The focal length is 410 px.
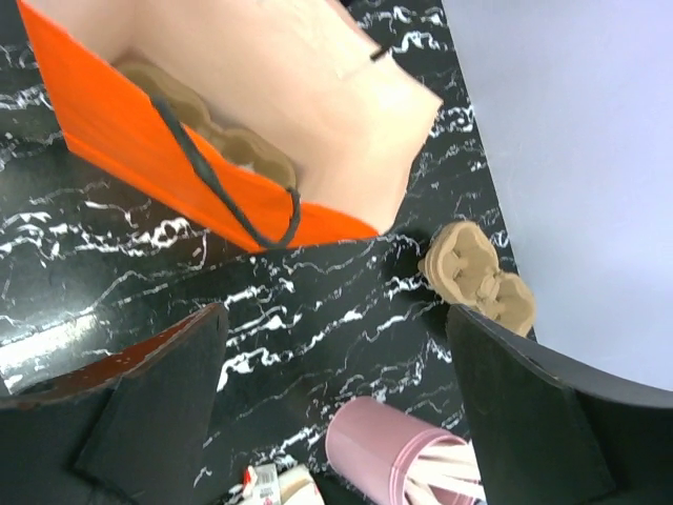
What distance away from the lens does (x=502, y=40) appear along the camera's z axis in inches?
23.80

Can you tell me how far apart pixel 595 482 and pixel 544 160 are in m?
0.642

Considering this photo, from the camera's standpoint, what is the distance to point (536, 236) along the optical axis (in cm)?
67.8

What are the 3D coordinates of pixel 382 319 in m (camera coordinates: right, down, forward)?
(0.058, 0.087, 0.579)

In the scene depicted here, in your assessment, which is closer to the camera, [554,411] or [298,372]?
[554,411]

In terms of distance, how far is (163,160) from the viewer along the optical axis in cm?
28.3

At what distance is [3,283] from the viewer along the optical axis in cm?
37.1

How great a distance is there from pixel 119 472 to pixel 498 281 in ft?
1.961

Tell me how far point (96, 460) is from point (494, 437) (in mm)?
89

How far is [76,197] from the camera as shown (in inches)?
15.79

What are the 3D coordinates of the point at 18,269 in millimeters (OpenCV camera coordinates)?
(-298, 12, 377)

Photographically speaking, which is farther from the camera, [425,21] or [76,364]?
[425,21]

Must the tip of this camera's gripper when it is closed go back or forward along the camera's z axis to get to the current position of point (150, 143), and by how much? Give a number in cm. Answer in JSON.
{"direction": "forward", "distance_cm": 10.9}

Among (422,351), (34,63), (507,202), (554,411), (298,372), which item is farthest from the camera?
(507,202)

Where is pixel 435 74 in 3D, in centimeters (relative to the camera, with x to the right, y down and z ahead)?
(15.1, -28.9, 64.8)

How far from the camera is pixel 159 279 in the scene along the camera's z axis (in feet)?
1.432

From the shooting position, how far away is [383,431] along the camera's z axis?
18.20 inches

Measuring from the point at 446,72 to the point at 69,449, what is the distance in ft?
2.340

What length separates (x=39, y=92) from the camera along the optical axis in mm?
389

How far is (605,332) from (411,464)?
423mm

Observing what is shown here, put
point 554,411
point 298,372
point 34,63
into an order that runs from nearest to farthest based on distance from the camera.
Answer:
1. point 554,411
2. point 34,63
3. point 298,372

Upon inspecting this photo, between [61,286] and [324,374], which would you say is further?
[324,374]

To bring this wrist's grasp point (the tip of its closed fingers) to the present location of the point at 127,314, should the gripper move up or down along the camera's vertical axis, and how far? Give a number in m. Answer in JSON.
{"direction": "down", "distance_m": 0.039}

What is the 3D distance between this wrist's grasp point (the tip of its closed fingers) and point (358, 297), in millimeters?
414

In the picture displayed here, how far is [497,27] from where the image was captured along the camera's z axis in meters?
0.602

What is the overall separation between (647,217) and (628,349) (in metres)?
0.214

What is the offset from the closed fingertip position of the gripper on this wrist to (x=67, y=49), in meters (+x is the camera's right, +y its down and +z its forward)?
(-0.126, -0.116, 0.041)
